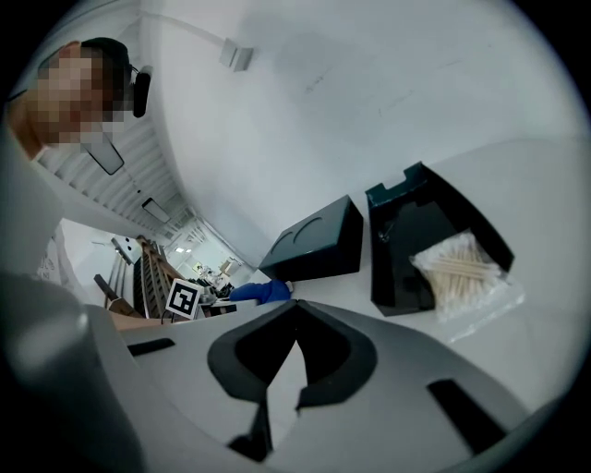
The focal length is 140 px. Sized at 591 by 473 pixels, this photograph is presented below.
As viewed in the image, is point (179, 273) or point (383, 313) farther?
point (179, 273)

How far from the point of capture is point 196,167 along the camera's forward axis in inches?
40.29

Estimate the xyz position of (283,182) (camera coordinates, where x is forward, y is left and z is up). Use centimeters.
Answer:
(57.7, 5.4, 22.0)

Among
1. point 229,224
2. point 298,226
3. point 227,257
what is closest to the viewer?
point 298,226

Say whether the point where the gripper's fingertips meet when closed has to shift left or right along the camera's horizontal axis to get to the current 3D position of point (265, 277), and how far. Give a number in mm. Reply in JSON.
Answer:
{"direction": "left", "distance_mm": 94}

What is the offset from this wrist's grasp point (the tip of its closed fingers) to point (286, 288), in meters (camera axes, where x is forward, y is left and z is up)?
(0.191, 0.013, -0.069)

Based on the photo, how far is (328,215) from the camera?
10.69 inches

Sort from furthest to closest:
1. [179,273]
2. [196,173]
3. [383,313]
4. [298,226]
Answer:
[179,273] → [196,173] → [298,226] → [383,313]

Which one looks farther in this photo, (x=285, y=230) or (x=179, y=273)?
(x=179, y=273)

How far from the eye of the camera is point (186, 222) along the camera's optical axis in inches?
144.74

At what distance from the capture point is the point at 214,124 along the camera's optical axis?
511 millimetres

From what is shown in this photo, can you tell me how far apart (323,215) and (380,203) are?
129mm

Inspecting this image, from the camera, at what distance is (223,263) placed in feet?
12.795

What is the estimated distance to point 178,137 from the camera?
0.801 meters

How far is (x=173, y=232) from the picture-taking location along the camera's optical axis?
11.501 ft

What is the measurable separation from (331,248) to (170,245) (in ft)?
17.396

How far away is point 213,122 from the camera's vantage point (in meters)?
0.505

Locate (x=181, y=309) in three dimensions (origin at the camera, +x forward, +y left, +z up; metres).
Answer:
(0.193, 0.206, -0.136)

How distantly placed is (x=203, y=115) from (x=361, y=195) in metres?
0.825

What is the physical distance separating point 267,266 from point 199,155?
1.038 m

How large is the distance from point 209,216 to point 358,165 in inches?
96.77

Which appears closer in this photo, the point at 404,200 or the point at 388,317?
the point at 388,317

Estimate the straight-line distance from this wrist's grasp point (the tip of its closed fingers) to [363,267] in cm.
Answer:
14.9

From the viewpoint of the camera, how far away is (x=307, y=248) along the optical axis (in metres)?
0.230

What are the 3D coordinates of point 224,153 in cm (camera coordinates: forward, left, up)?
(65.1, 38.4, 43.4)

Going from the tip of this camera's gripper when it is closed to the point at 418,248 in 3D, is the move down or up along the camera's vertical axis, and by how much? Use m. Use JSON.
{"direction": "up", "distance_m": 0.032}

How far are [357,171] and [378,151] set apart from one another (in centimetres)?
8.1
